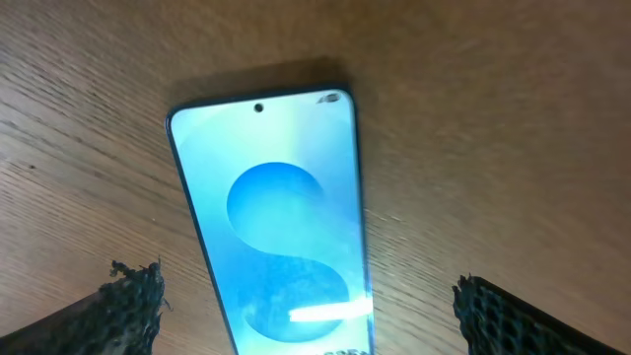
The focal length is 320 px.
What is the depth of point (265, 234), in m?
0.15
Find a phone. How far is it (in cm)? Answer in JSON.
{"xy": [263, 147], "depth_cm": 13.3}
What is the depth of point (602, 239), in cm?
17.3
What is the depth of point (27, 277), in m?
0.16
